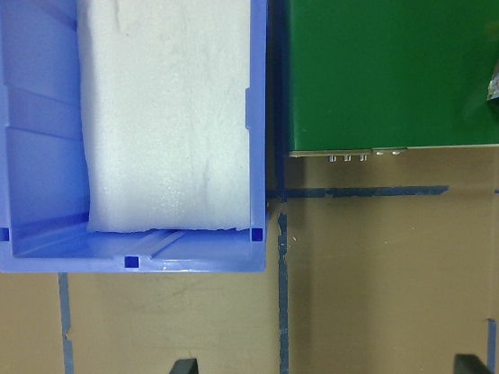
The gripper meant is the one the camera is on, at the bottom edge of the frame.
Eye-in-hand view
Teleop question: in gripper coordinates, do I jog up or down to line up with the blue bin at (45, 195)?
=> Up.
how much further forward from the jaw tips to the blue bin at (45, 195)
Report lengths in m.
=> About 0.200 m.
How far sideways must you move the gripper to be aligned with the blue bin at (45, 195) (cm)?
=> Left by 22.2 cm.
